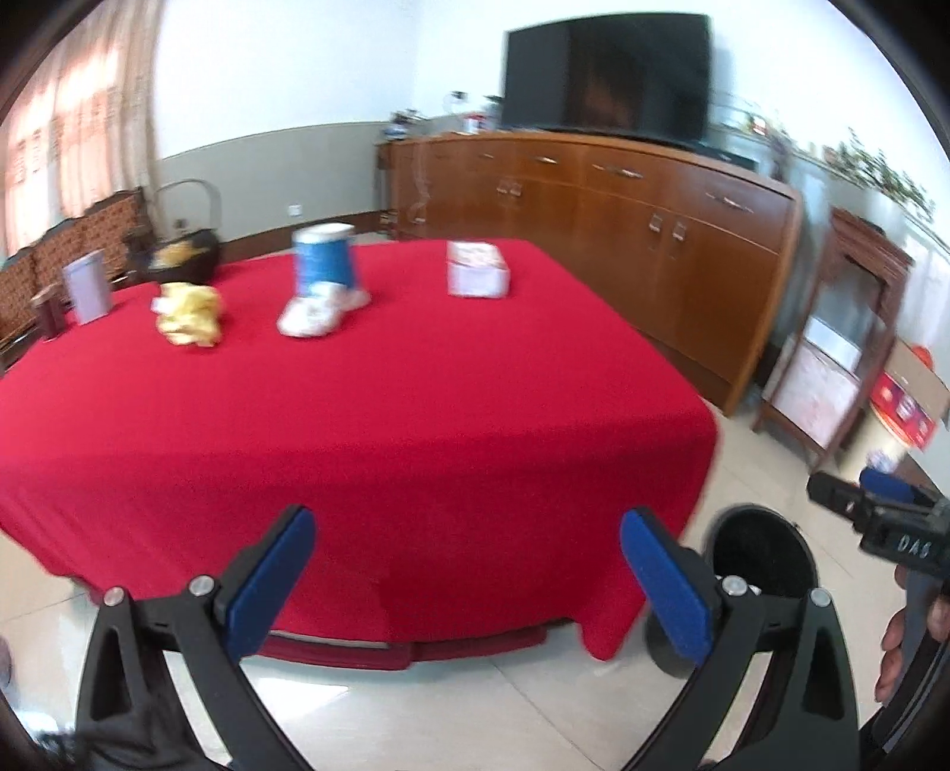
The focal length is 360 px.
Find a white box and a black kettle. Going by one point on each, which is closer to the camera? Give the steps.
White box: pixel (478, 274), depth ~ 36.6 cm
Black kettle: pixel (181, 252), depth ~ 40.6 cm
Compare the depths: 36.6 < 40.6
Answer: white box
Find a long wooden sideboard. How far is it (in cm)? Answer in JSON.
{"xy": [624, 196], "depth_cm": 99.9}
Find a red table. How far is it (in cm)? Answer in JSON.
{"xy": [369, 416], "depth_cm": 22.3}
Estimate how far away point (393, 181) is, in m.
2.08
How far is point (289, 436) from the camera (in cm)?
20.6
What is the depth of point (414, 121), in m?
2.10
